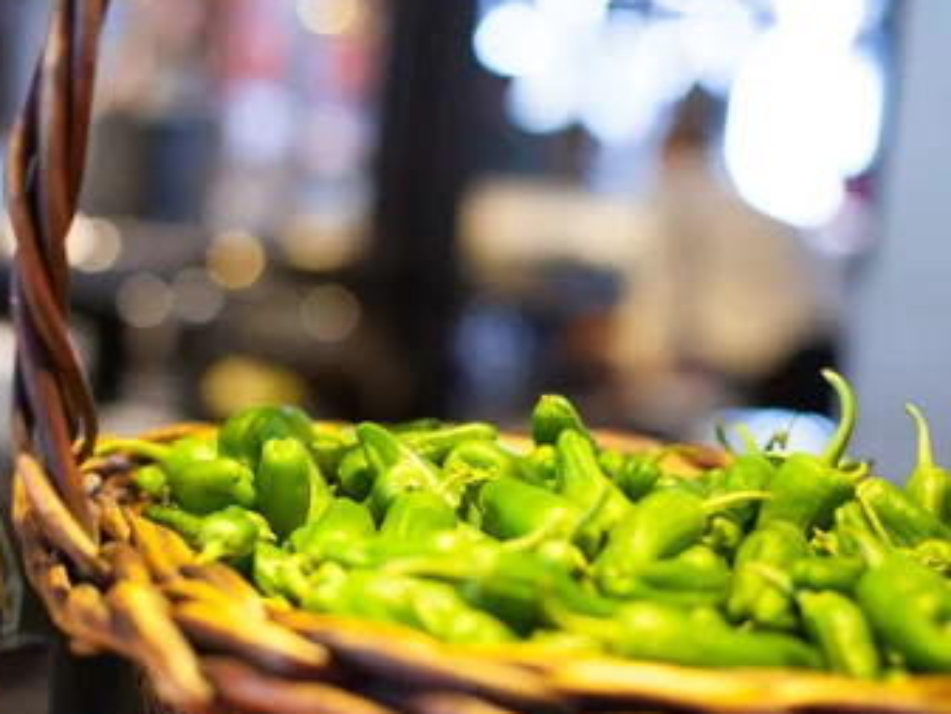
The green chili pepper located at (689, 639) sits 74.4cm from the camera.
The photo places point (687, 574) at a depth of 76.3cm.
The camera is separated from point (853, 644) by 74.7cm.
Point (622, 585) lies at roughly 76.2cm from the camera.
The photo places point (512, 503) at a depth of 77.7cm.
Going straight from point (687, 574) to the green chili pepper located at (689, 639) covers 2.6cm.
From point (512, 503) to point (622, 585) it is 4.0cm.
